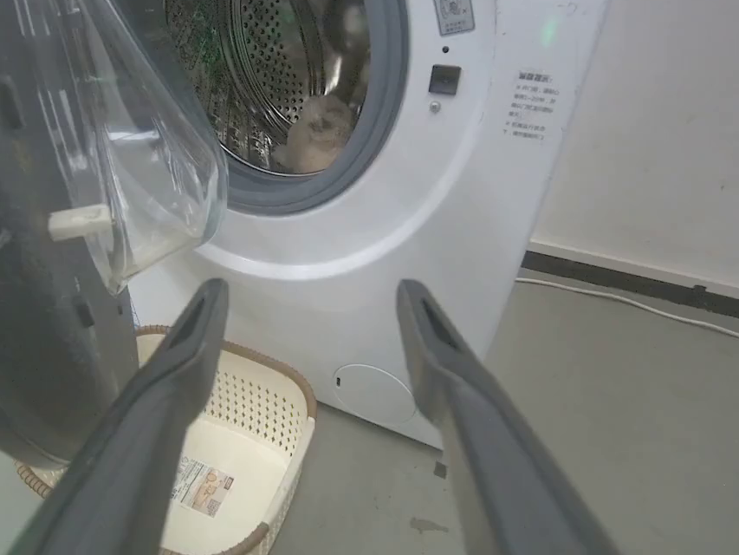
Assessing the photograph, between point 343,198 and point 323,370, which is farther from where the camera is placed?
point 323,370

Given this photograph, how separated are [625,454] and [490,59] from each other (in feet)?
1.951

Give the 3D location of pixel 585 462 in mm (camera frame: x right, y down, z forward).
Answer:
(298, 259, 642)

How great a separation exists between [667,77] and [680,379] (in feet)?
1.644

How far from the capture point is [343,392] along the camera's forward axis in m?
0.593

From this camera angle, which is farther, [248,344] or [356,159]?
[248,344]

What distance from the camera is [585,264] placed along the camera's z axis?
0.959 m

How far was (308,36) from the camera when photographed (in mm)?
721

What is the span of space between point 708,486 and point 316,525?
534mm

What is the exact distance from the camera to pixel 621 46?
740 mm

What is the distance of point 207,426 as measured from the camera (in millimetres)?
590

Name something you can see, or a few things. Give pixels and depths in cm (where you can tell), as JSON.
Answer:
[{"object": "label sticker", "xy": [204, 486], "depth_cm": 52.8}, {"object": "cream perforated laundry basket", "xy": [295, 445]}]

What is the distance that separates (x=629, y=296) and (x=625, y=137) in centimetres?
32.7

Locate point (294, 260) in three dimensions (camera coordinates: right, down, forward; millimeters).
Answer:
(-91, -21, 505)

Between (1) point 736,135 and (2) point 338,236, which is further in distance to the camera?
(1) point 736,135

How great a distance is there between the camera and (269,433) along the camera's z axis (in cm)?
57.1

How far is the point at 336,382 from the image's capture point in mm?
585

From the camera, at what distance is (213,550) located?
18.45 inches
